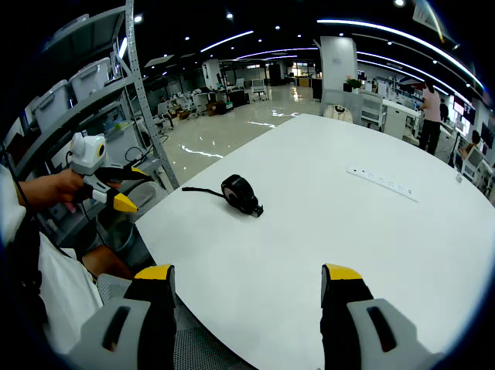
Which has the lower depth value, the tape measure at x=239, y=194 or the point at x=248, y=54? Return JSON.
{"value": "tape measure at x=239, y=194"}

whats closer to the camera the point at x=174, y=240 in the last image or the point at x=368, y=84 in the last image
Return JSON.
{"value": "point at x=174, y=240 in the last image"}

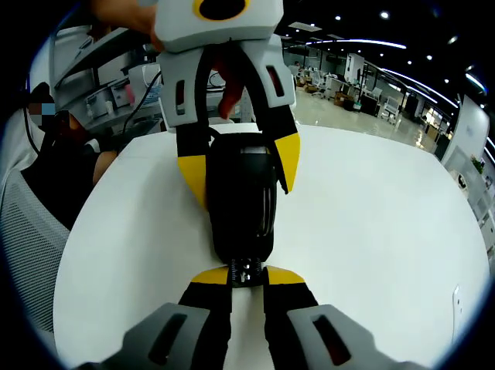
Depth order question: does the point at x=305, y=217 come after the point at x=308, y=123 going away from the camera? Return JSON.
{"value": false}

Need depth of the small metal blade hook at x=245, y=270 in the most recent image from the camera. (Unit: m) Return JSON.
{"value_m": 0.11}

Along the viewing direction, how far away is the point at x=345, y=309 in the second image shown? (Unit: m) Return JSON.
{"value_m": 0.09}

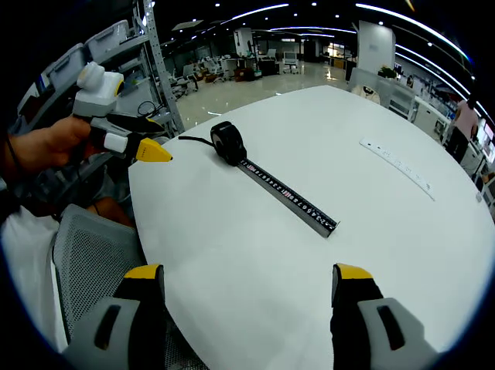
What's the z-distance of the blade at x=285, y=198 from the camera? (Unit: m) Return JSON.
{"value_m": 0.27}

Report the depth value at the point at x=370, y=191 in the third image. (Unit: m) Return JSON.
{"value_m": 0.28}

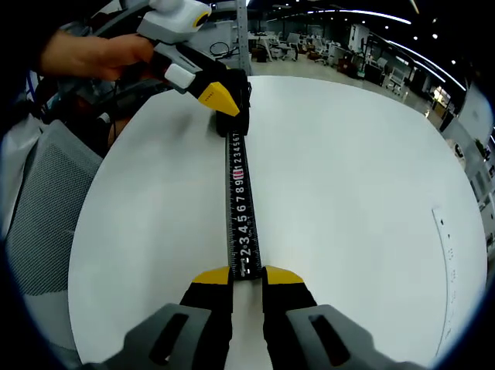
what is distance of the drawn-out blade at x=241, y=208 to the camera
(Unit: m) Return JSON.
{"value_m": 0.14}

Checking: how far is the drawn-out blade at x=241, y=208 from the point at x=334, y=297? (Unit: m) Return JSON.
{"value_m": 0.12}

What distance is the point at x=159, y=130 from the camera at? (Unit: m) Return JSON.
{"value_m": 0.25}

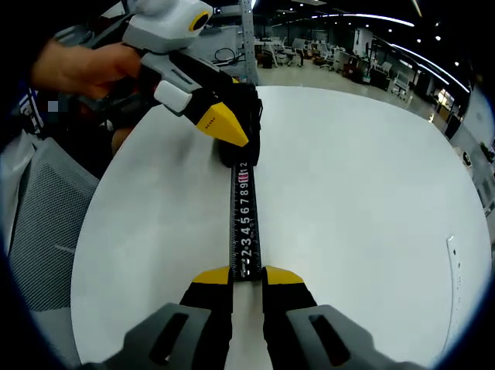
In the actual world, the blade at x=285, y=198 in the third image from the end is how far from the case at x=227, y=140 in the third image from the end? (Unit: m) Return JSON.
{"value_m": 0.16}

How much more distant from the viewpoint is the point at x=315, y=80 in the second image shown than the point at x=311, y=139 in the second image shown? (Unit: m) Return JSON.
{"value_m": 3.60}

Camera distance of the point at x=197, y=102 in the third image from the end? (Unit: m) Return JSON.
{"value_m": 3.14}

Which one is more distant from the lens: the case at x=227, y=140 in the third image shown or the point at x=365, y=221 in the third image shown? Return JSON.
{"value": "case at x=227, y=140 in the third image shown"}

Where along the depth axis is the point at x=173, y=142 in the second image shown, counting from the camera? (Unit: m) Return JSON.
{"value_m": 0.28}

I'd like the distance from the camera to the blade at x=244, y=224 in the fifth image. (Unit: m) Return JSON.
{"value_m": 0.13}

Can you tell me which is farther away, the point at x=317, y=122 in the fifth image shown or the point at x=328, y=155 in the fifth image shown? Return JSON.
{"value": "point at x=317, y=122 in the fifth image shown"}

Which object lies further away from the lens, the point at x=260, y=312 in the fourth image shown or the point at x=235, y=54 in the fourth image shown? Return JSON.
{"value": "point at x=235, y=54 in the fourth image shown"}

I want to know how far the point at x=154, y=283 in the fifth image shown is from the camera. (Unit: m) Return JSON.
{"value_m": 0.12}

